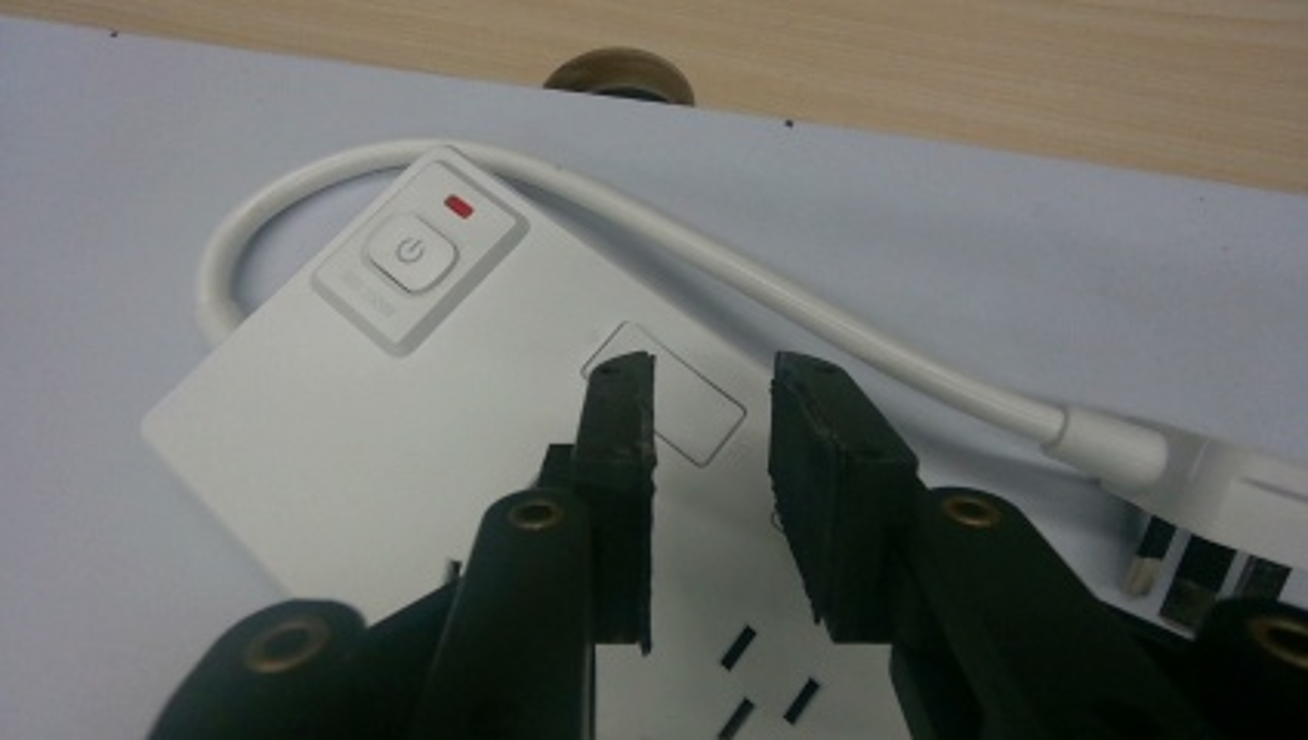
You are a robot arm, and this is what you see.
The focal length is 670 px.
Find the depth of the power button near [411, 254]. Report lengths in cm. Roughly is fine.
approx. 14 centimetres
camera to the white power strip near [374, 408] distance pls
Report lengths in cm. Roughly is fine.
approx. 13 centimetres
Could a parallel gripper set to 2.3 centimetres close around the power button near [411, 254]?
yep
